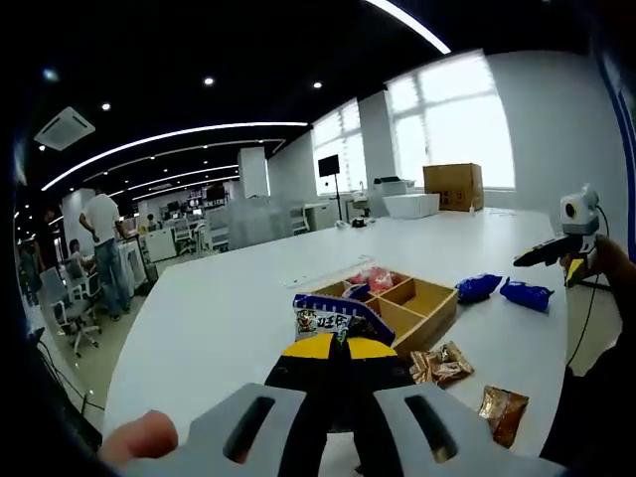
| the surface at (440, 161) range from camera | 2.37 m |
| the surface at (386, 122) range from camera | 2.83 m |
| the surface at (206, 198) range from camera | 5.20 m |
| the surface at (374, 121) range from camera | 3.01 m |
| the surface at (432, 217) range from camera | 1.32 m |
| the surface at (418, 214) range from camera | 1.32 m |
